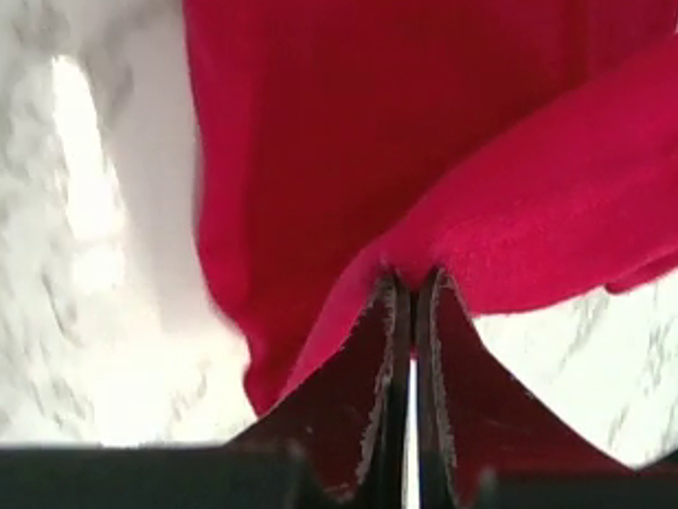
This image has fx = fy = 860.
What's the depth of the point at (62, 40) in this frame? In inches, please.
7.3 inches

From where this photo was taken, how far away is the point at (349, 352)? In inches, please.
4.1 inches

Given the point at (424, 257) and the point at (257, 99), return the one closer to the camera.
The point at (424, 257)

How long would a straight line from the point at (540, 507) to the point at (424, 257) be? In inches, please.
4.4 inches

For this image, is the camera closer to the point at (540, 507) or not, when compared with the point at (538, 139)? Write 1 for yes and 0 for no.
1

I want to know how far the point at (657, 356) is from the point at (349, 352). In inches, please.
13.4 inches

